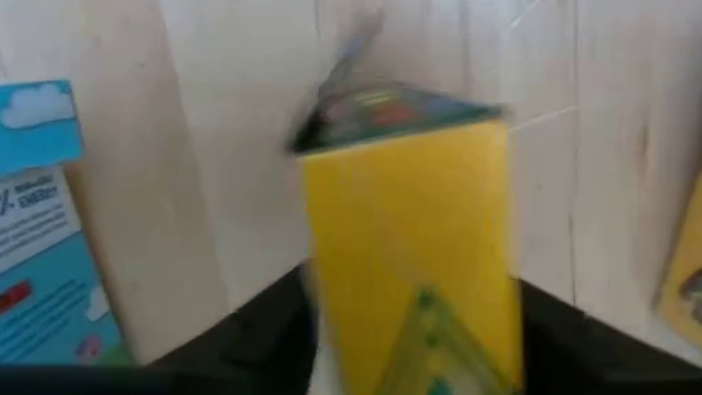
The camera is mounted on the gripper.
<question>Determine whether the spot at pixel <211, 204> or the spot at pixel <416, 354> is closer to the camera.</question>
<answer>The spot at pixel <416, 354>.</answer>
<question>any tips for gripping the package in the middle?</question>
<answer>hold its sides gently, don't crush it</answer>
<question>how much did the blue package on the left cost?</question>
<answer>i can't tell its price from the photo.</answer>
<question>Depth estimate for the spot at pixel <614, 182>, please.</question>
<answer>About 13.6 cm.</answer>
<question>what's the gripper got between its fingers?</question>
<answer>a yellow box-like package</answer>
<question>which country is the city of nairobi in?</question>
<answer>kenya</answer>
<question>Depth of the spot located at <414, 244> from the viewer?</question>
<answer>About 6.8 cm.</answer>
